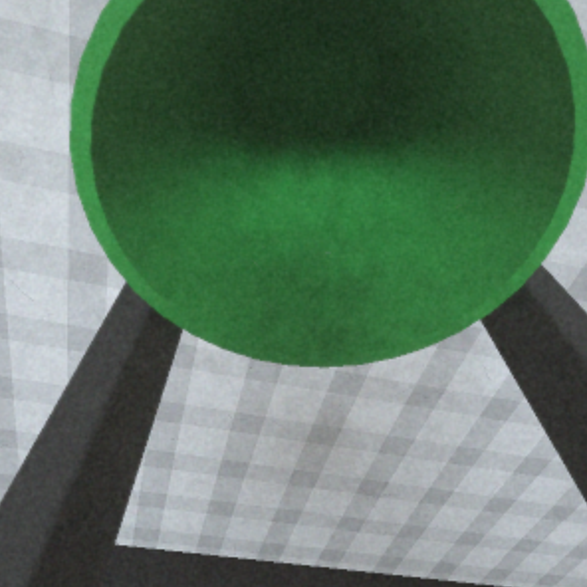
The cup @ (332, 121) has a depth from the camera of 14.8 cm.
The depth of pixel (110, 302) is 21.3 cm.
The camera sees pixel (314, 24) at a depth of 12.5 cm.
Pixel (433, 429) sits 28.1 cm from the camera.
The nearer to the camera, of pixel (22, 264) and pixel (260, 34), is pixel (260, 34).
